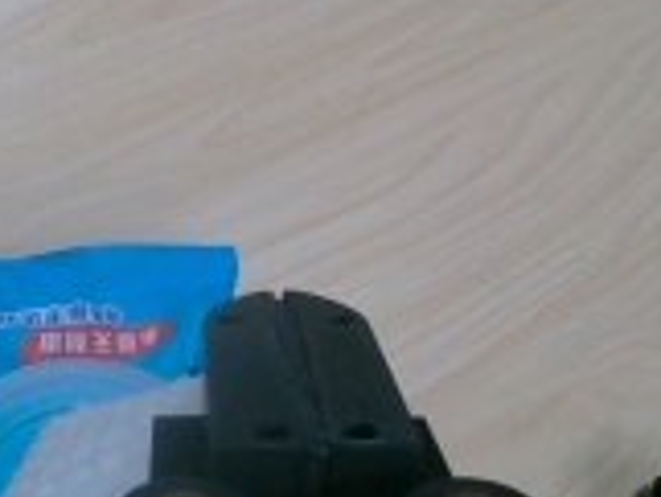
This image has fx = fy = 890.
distance camera to point x=634, y=379:
37.9 cm
distance camera to point x=190, y=67:
37.9 cm
distance camera to point x=576, y=449:
35.1 cm
distance camera to point x=494, y=449:
33.7 cm
